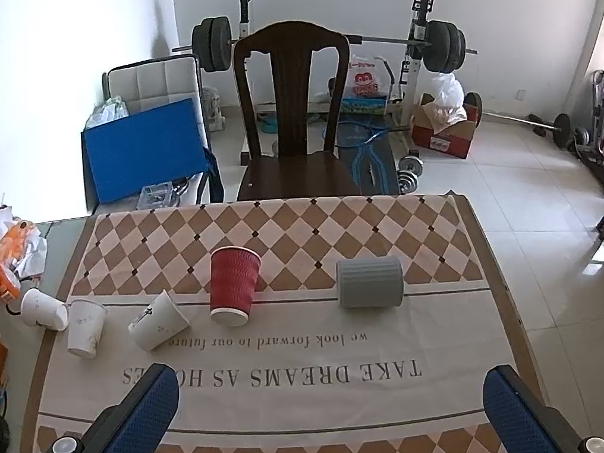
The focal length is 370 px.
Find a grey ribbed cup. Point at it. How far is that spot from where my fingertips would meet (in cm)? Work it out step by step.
Where the fingertips would meet: at (333, 364), depth ≈ 12.9 cm
Grey ribbed cup: at (370, 282), depth ≈ 57.5 cm
Forward = object depth - fingertip depth = 57.5 - 12.9 = 44.6 cm
Right of the fingertips ≈ 6.1 cm
Down from the fingertips ≈ -0.6 cm
Total distance = √(forward² + right² + down²) = √(44.6² + 6.1² + (-0.6)²) = 45.0 cm
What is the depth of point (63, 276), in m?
0.639
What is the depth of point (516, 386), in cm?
9.2
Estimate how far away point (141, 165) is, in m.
1.178
